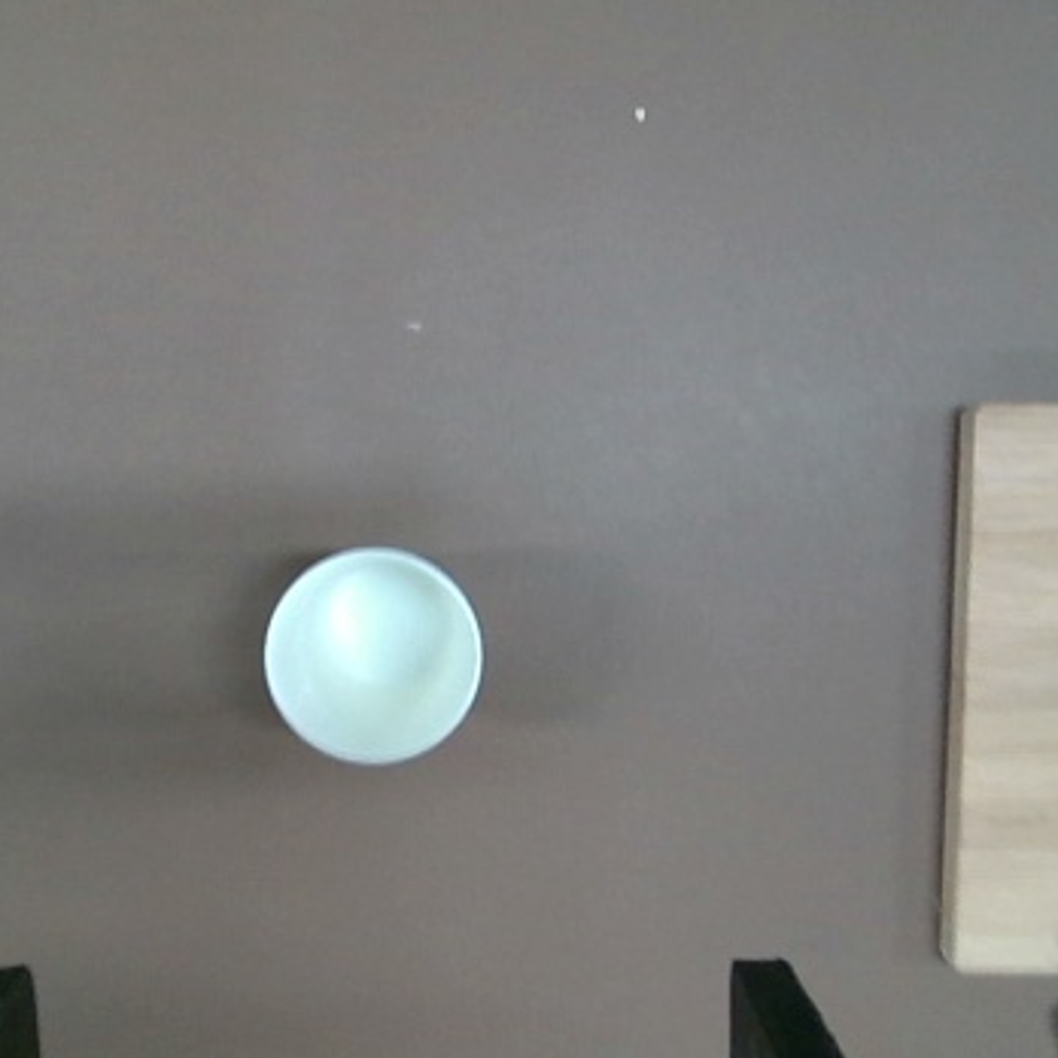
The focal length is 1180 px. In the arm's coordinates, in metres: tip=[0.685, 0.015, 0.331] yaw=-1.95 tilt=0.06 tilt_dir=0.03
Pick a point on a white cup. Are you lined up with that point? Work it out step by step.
White cup: at (375, 636)
Spot straight below the gripper: (443, 669)
Gap right in the image ≈ -0.027 m
Gap up in the image ≈ 0.011 m
Image right, in the arm's axes = (cos(yaw), sin(yaw)) = (cos(-1.95), sin(-1.95)) = (-0.370, -0.929)
Image up, in the arm's axes = (-sin(yaw), cos(yaw)) = (0.929, -0.370)
Move = gap right × image right + gap up × image up = -0.027 × (-0.370, -0.929) + 0.011 × (0.929, -0.370) = (0.020, 0.021) m
New position = tip + move = (0.685, 0.015) + (0.020, 0.021) = (0.705, 0.036) m
Distance to move = √(0.020² + 0.021²) = 0.029 m
Lined up (within 0.02 m)? 0.029 ≥ 0.02, so no
